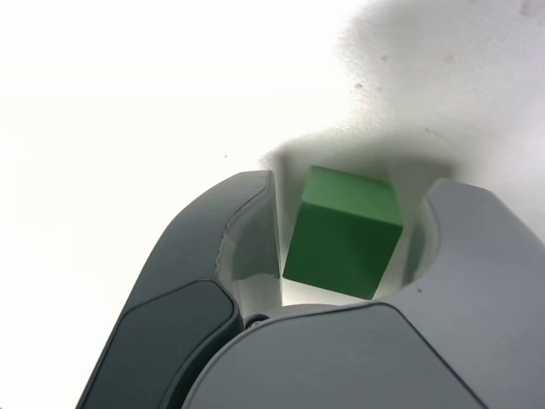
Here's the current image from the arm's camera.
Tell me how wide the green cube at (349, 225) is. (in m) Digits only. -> 0.038
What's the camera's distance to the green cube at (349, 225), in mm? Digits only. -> 121
